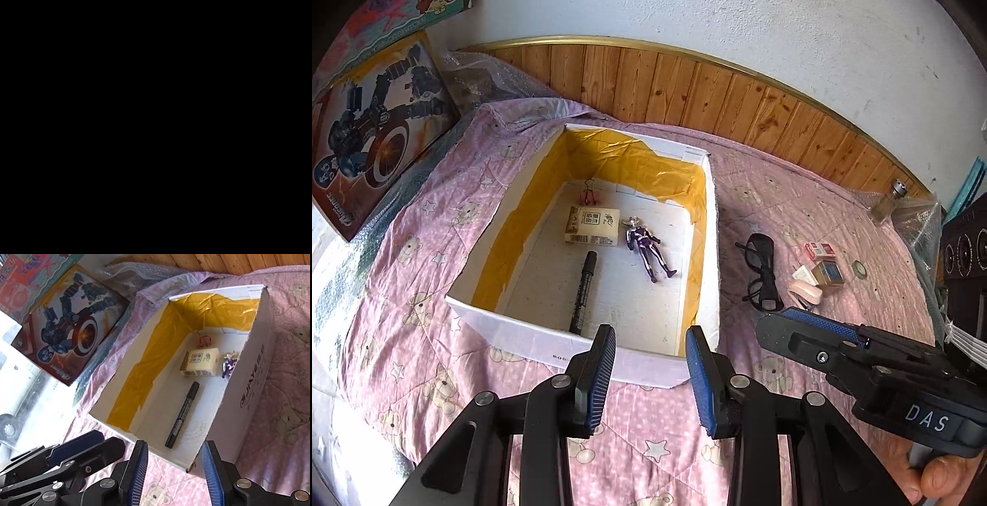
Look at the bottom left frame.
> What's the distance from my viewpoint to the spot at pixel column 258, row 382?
10.2 in
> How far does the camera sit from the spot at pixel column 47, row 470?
5.9 in
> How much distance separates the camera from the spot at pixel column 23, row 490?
3.5 in
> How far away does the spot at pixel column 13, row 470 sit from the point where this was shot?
4.9 in
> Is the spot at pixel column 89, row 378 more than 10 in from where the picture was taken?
yes
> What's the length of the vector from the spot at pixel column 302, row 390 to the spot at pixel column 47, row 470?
13.9 in
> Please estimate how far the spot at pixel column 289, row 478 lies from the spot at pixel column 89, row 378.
25.1 in
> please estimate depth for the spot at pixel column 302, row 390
9.6 in
